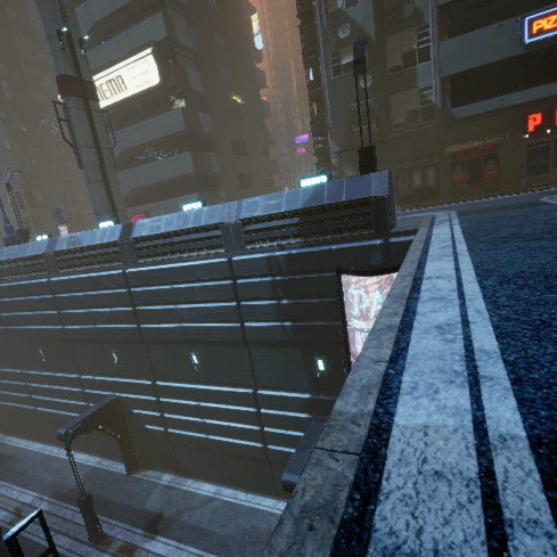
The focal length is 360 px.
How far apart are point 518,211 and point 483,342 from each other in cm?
1104

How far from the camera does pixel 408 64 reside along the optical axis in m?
22.2

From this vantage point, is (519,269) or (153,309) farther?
(153,309)

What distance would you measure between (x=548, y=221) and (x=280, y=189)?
35126 millimetres

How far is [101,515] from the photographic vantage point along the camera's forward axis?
677 inches

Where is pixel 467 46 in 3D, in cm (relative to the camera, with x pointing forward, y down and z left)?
(1846, -1062, -860)

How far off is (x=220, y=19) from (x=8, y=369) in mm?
33124

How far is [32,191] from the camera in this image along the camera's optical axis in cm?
4299

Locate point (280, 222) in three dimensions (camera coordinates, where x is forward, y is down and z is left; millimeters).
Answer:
(14058, -2063, -18)

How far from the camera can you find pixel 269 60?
51.0m

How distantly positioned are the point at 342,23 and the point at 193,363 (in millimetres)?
20078

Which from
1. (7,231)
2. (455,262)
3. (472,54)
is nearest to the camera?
(455,262)

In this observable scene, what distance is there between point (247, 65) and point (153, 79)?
1359 centimetres

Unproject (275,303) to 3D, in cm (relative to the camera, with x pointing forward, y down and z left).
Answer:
(1442, 104, 20)

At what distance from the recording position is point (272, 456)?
1632cm

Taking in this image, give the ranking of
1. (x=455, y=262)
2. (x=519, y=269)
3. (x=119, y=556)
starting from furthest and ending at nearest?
(x=119, y=556), (x=455, y=262), (x=519, y=269)

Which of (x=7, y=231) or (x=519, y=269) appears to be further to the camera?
(x=7, y=231)

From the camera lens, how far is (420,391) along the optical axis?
2720mm

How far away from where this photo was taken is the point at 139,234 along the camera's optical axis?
55.8ft

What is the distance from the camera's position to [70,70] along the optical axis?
64.3 ft

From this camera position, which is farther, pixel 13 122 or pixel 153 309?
pixel 13 122

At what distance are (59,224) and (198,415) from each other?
2629 centimetres

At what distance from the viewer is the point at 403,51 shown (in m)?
22.2
